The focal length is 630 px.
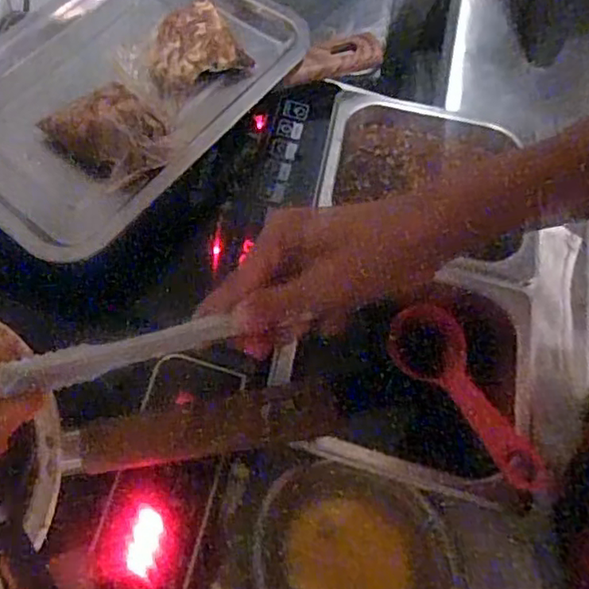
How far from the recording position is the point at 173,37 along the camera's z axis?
480mm

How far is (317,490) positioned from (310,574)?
5.3 centimetres

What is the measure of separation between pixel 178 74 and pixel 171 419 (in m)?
0.269

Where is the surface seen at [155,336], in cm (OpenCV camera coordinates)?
(-8.0, 2.3, 35.0)

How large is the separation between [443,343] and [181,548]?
0.236 meters

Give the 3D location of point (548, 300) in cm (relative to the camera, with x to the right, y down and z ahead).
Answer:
(20.1, -0.1, 58.0)

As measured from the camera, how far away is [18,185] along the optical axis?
1.438 ft

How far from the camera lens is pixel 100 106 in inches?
17.23

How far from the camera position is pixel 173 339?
353mm

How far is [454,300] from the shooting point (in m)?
0.514

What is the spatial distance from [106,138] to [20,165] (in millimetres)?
79

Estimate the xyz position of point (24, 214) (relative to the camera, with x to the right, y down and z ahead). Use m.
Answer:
(-0.198, -0.058, 0.426)

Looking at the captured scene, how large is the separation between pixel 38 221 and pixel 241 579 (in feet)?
0.926

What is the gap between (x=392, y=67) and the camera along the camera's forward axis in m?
0.977

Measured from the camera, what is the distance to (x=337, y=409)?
1.590 feet

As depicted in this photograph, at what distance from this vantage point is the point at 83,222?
42.8 centimetres

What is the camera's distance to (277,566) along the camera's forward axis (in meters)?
0.465

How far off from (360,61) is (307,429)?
12.36 inches
